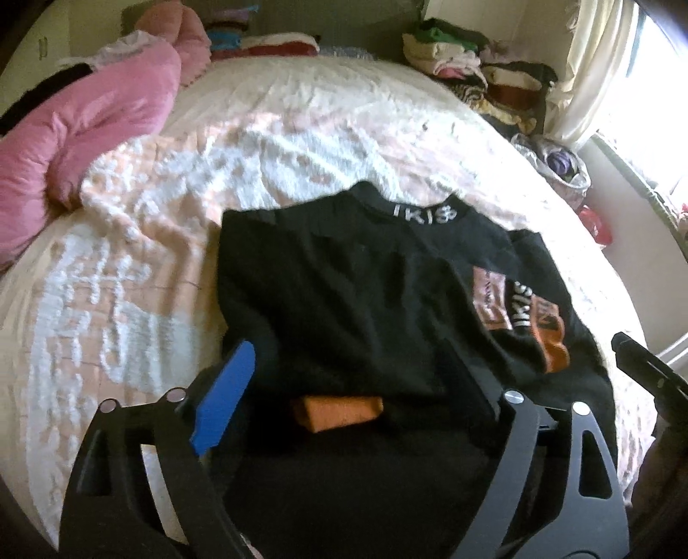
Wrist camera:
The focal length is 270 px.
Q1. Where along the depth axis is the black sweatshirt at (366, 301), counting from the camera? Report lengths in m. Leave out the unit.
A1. 0.199

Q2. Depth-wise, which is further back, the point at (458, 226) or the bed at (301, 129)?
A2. bed at (301, 129)

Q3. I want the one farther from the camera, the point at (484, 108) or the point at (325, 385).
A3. point at (484, 108)

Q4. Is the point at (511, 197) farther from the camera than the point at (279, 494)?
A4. Yep.

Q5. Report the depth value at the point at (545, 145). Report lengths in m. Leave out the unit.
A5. 1.085

